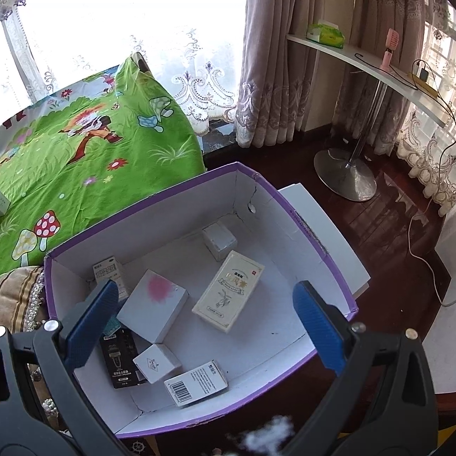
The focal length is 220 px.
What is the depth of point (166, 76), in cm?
74.6
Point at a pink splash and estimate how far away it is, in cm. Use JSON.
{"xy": [159, 287], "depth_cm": 27.6}
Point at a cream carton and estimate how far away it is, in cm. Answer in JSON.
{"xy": [227, 291], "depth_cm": 25.2}
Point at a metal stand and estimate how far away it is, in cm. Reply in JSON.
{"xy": [347, 175], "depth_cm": 103.6}
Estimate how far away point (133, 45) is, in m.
0.563
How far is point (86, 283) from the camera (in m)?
0.303
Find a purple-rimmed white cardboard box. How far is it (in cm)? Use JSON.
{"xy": [273, 196], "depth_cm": 26.0}
